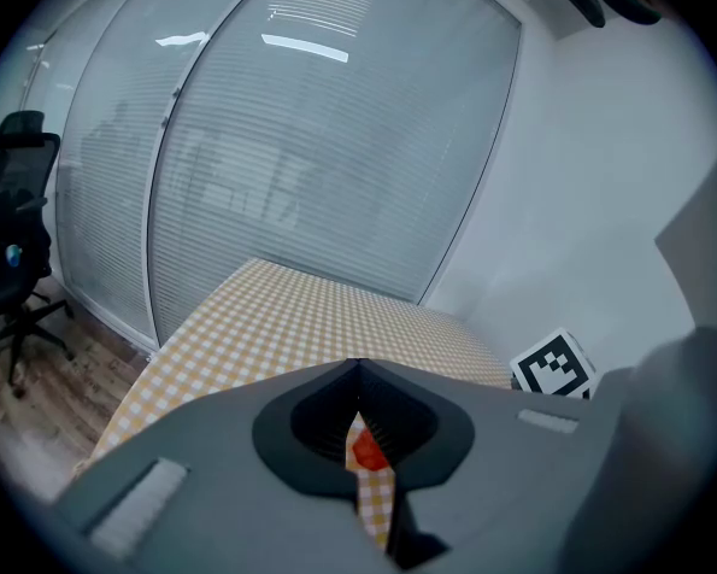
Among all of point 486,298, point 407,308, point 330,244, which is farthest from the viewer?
point 486,298

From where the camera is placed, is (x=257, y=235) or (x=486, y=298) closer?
(x=257, y=235)

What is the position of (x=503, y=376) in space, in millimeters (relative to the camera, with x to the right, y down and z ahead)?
(405, 258, 410)

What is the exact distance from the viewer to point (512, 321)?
522 millimetres

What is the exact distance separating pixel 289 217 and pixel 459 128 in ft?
2.088

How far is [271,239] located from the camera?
0.513 m

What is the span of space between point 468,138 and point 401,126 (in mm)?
250

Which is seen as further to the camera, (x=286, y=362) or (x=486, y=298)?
(x=486, y=298)

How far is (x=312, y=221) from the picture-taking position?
510 millimetres

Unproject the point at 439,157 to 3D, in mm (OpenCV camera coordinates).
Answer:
(262, -412, 475)

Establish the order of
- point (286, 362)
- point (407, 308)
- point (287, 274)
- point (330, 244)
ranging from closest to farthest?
point (286, 362) → point (287, 274) → point (330, 244) → point (407, 308)

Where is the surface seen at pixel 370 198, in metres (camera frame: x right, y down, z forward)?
(0.037, -0.266, 0.507)

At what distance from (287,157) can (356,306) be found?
1.511 ft

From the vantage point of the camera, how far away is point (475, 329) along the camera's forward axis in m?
0.679

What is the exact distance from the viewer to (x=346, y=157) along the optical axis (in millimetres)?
446

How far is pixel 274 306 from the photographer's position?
0.331 meters

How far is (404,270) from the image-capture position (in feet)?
2.051

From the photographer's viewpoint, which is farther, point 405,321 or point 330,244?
point 330,244

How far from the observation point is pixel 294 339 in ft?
0.926

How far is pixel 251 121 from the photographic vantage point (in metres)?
0.352

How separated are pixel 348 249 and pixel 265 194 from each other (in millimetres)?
301

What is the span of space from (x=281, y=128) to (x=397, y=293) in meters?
0.651

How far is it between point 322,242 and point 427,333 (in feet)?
1.336
